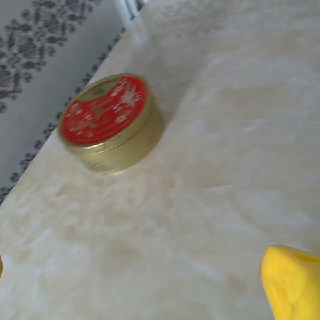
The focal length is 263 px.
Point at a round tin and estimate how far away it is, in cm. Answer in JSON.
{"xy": [109, 120], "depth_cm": 23.1}
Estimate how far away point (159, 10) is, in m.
0.418
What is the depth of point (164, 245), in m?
0.183
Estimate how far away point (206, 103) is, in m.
0.250
